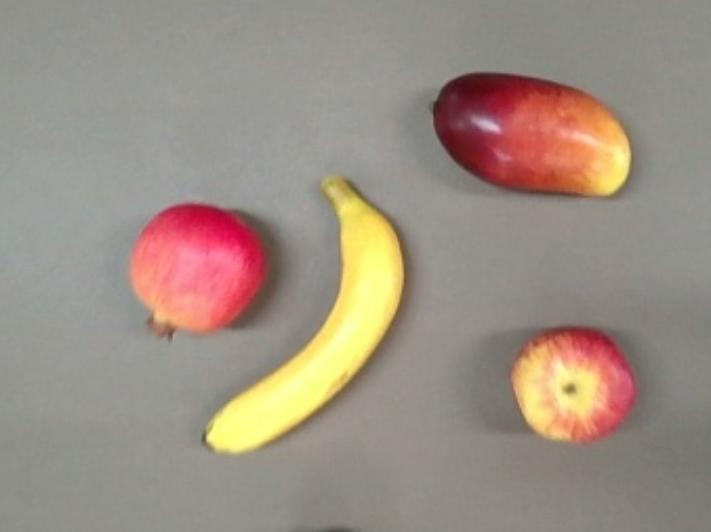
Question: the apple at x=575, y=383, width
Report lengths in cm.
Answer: 7.2 cm.

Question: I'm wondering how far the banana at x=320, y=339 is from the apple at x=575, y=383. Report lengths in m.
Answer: 0.158 m.

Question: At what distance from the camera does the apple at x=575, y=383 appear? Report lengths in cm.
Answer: 47.1 cm.

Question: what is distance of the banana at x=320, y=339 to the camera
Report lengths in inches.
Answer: 20.0 in.

